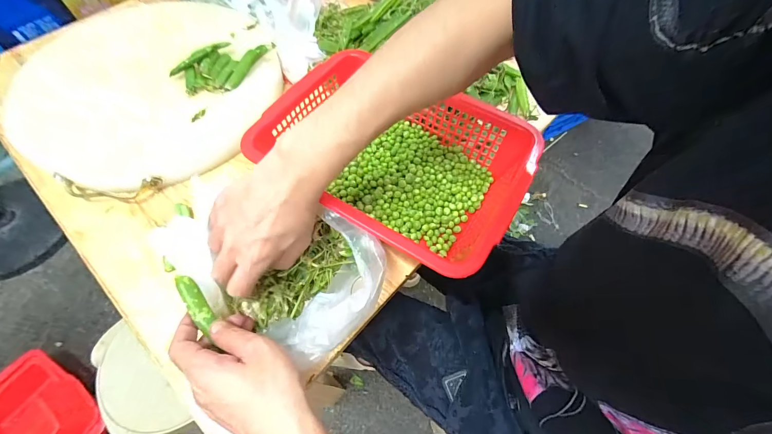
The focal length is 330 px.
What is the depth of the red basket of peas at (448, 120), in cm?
40.9
